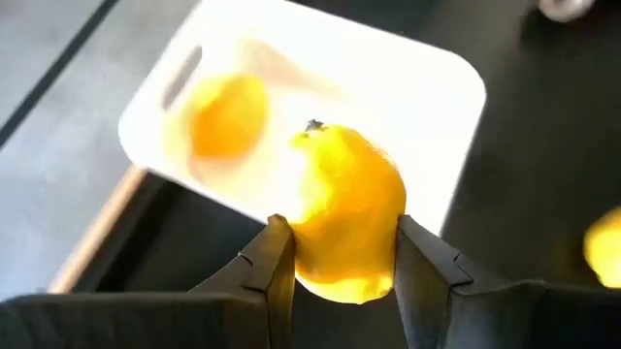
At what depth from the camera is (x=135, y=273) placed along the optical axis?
24.3 cm

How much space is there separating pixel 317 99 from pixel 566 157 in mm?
202

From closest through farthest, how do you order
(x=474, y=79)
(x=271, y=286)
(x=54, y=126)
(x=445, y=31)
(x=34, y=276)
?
(x=271, y=286) < (x=474, y=79) < (x=445, y=31) < (x=34, y=276) < (x=54, y=126)

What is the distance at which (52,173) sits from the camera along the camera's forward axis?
124.5 centimetres

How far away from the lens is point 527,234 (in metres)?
0.228

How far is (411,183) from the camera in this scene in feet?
0.805

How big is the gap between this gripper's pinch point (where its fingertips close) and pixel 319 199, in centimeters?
2.6

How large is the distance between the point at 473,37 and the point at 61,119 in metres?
1.593

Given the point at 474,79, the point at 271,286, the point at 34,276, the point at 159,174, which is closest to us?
the point at 271,286

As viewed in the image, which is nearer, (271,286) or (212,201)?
(271,286)

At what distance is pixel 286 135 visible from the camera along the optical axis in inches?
10.34

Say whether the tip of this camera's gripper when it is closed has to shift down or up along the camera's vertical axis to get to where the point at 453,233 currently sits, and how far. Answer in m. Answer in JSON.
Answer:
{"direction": "down", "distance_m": 0.023}

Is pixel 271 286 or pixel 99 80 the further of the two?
pixel 99 80

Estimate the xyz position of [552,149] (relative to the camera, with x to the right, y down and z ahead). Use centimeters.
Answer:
(19.0, -2.2, 24.6)

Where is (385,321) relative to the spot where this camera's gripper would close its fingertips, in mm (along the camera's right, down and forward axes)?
(41, 82, 109)

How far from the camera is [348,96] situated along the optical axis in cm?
27.0

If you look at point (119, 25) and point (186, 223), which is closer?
point (186, 223)

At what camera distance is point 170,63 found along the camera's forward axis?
203 mm

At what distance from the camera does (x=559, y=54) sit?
268 millimetres

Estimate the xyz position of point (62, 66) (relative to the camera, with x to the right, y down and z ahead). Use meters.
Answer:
(-1.122, -0.497, 1.396)

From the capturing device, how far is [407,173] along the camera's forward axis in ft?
0.821

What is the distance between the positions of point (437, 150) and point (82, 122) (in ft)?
4.937

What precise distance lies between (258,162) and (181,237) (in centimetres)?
8.6

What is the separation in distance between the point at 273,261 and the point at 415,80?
19.7cm

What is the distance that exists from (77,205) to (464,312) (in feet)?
4.823

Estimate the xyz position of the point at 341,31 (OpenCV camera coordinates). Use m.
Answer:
(0.019, -0.098, 0.211)

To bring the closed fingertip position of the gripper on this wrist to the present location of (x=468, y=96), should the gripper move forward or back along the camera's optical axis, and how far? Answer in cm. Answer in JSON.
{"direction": "forward", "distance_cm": 7.9}
